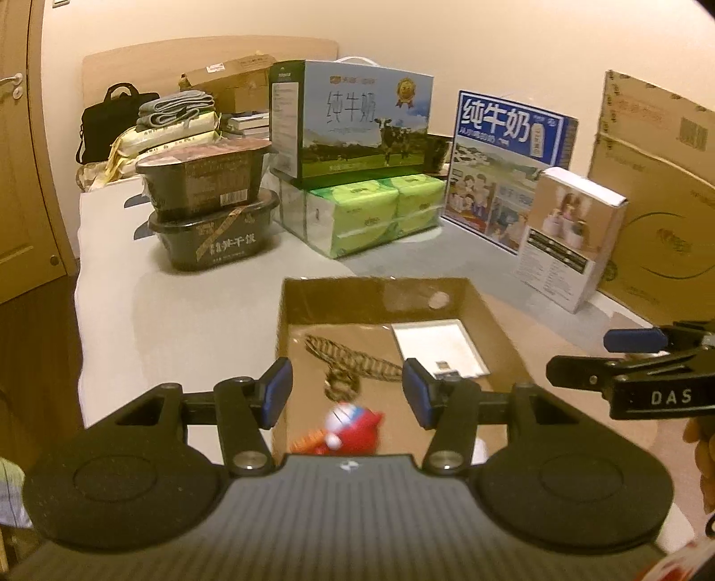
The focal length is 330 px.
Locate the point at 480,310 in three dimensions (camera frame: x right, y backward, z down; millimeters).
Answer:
(142, -339, 30)

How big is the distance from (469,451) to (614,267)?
592mm

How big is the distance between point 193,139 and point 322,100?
2.192 ft

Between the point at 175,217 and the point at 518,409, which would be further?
the point at 175,217

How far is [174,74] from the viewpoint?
104.9cm

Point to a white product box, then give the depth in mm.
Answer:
[568,242], 404 mm

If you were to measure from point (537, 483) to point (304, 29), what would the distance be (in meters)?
1.89

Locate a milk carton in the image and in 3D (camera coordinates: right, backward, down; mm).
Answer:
[358, 125], at (14, -479, -244)

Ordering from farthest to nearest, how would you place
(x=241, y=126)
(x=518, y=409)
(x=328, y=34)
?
(x=328, y=34), (x=241, y=126), (x=518, y=409)

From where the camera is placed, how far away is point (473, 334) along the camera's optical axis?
35.1cm

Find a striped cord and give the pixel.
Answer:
(349, 362)

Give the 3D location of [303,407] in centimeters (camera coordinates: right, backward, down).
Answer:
(-4.1, -27.9, 11.0)

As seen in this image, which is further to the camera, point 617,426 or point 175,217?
point 175,217

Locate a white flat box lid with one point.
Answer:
[440,349]

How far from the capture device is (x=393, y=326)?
376 millimetres

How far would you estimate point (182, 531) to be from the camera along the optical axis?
0.04 meters

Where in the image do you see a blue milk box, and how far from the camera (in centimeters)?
(505, 157), 51.7 centimeters

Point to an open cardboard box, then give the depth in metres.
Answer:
[371, 295], 0.361 metres

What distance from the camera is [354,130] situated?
0.48 meters

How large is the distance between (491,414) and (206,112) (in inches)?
44.64

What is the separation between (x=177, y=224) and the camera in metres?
0.40

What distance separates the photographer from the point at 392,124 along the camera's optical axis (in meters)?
0.52

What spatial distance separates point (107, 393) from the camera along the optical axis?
10.42 inches
